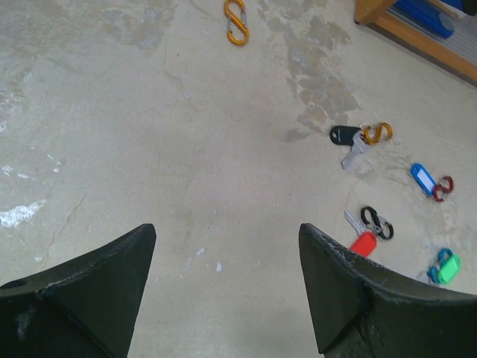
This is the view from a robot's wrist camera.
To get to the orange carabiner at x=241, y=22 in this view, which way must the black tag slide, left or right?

left

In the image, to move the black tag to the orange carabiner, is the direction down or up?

up

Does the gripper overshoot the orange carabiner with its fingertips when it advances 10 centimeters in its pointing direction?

No

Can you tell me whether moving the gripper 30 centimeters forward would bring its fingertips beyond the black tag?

Yes

